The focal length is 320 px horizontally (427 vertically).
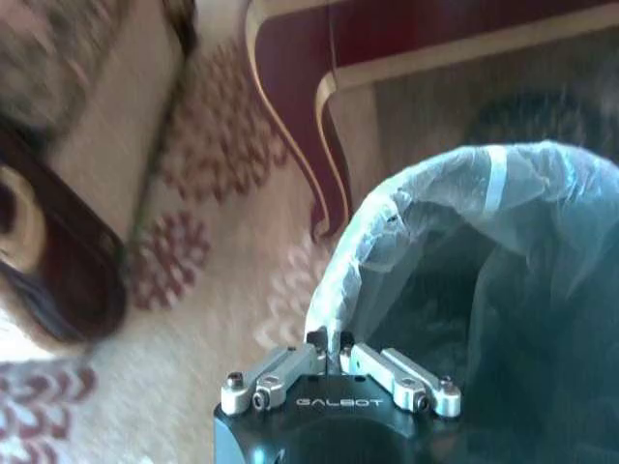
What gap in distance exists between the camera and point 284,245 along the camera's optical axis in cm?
79.4

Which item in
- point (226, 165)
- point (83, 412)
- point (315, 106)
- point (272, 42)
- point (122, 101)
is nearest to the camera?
point (272, 42)

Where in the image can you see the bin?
(484, 280)

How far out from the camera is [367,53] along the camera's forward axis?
0.416 m

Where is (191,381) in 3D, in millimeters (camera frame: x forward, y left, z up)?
(684, 269, -241)

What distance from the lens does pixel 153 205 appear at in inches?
35.90

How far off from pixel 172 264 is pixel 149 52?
45.2 cm

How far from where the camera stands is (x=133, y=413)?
2.204ft

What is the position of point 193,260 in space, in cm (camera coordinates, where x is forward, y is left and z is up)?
(80.3, 30.8, -5.0)

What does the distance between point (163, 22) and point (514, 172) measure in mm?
1061

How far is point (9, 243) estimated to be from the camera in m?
0.503

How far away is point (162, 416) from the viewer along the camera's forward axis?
662 mm

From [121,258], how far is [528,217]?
804 mm

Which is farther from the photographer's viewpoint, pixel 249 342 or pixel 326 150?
pixel 249 342

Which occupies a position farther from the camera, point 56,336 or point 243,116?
point 243,116

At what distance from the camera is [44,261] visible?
1.794 feet

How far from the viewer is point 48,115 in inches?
22.35

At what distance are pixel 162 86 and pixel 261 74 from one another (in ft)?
2.182
